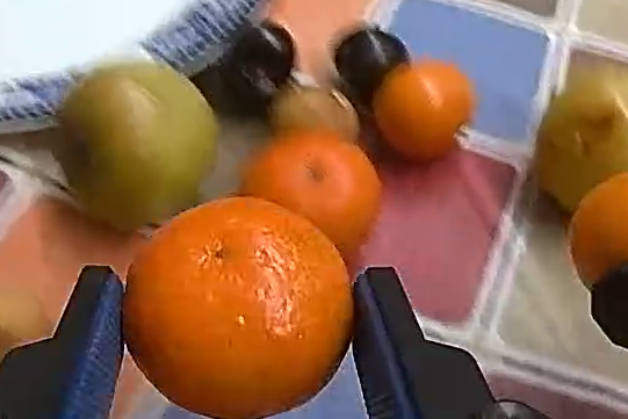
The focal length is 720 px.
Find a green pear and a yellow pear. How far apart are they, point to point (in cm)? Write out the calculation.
Green pear: pixel (138, 141), depth ≈ 19.2 cm
Yellow pear: pixel (603, 131), depth ≈ 18.9 cm
Offset across the image ≈ 13.3 cm
Depth offset = 19.2 − 18.9 = 0.3 cm
Distance = √(offset across the image² + depth offset²) = √(13.3² + 0.3²) = 13.3 cm
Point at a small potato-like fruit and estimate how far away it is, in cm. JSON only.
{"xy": [0, 324], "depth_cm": 17.1}
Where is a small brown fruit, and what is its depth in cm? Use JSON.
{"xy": [316, 112], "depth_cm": 21.8}
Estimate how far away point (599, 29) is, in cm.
28.1
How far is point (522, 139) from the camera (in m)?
0.240
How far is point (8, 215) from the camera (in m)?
0.222
